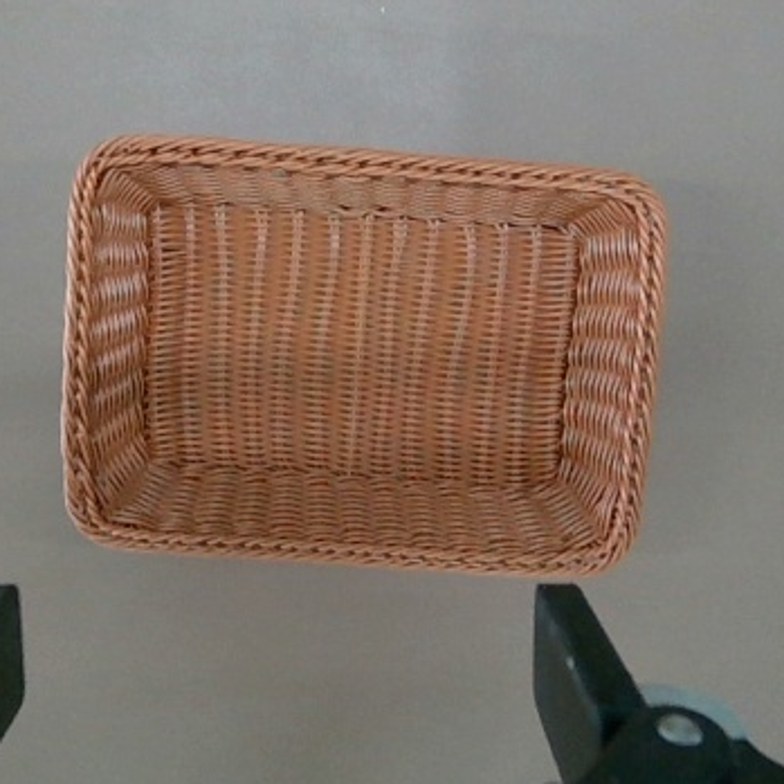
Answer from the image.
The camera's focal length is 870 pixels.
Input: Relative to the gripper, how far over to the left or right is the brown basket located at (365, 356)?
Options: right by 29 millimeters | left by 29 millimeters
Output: right by 29 millimeters
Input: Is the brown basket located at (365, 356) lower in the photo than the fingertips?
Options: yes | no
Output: no
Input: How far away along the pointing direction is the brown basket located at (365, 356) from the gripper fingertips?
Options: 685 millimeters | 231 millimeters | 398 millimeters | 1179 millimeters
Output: 398 millimeters
